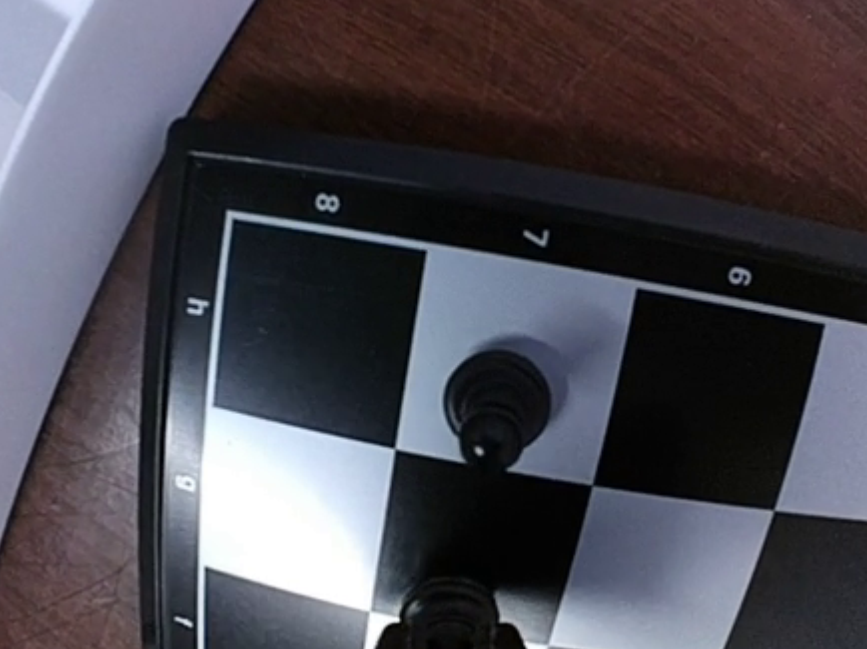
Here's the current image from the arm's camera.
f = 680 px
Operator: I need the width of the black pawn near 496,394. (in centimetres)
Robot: That'd be about 1.5 cm.
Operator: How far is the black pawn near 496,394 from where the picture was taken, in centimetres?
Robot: Around 9.6 cm.
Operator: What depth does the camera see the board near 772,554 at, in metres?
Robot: That's 0.099 m.
